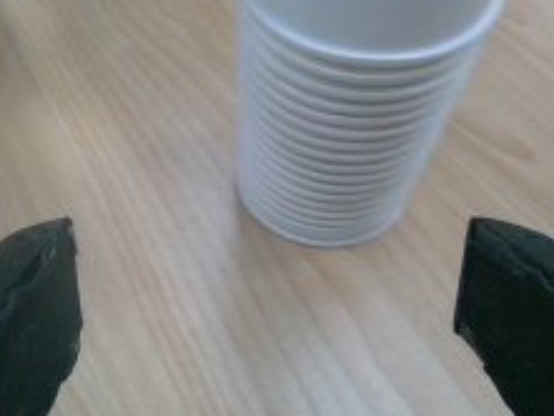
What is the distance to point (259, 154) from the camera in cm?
18.8

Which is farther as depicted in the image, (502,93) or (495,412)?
(502,93)

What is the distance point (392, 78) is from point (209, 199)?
4.08 inches

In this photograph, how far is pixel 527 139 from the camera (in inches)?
9.93

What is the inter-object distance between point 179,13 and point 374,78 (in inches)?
6.98

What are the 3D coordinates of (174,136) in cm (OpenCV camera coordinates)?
(-4.6, -3.2, 24.1)

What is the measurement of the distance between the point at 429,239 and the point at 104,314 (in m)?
0.129

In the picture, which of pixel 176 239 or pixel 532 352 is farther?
pixel 176 239

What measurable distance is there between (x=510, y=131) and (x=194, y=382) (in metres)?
0.176

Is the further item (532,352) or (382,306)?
(382,306)

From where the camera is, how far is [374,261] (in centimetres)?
21.4

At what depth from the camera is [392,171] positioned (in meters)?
0.182

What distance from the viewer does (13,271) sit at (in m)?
0.075

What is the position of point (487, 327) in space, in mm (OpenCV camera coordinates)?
(34, 20, 93)

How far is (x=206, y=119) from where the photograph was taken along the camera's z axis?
0.815 feet

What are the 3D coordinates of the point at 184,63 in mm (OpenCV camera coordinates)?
(-46, -71, 267)

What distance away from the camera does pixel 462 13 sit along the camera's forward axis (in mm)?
137

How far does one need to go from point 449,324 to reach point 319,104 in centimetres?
9.9

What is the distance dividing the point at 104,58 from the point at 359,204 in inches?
6.06

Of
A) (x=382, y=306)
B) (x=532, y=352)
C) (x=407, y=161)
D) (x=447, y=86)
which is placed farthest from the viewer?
(x=382, y=306)

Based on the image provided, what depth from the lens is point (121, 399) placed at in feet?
0.583

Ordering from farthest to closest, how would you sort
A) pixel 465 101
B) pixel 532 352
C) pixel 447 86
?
pixel 465 101
pixel 447 86
pixel 532 352

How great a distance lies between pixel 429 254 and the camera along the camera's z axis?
0.217 meters
